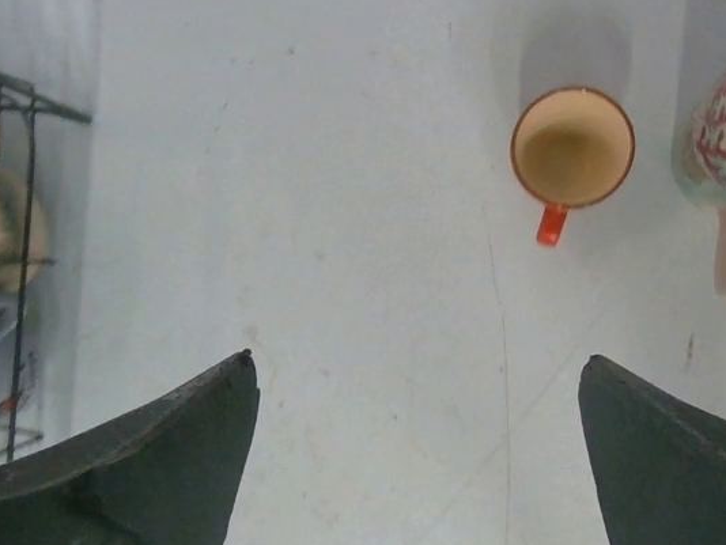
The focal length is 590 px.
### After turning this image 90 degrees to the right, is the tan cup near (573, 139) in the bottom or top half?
bottom

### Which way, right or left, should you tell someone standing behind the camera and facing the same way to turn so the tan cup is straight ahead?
right

